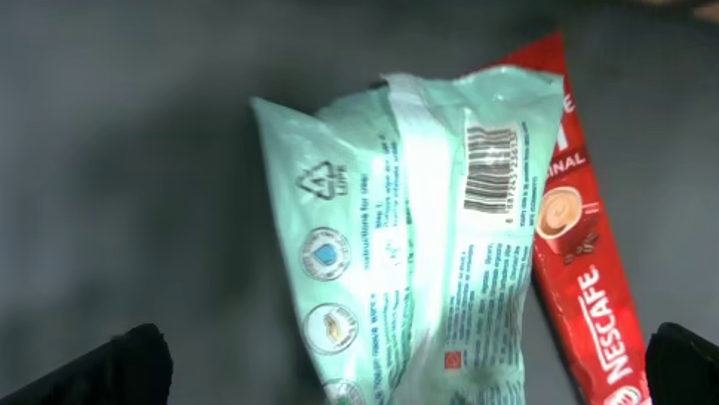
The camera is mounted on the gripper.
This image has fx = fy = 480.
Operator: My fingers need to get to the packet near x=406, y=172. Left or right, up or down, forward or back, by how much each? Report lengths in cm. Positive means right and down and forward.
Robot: [+0, -2, +3]
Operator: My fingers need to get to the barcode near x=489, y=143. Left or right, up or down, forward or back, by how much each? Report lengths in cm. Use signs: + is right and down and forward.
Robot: [+2, -3, +5]
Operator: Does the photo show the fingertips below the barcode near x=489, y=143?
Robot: yes
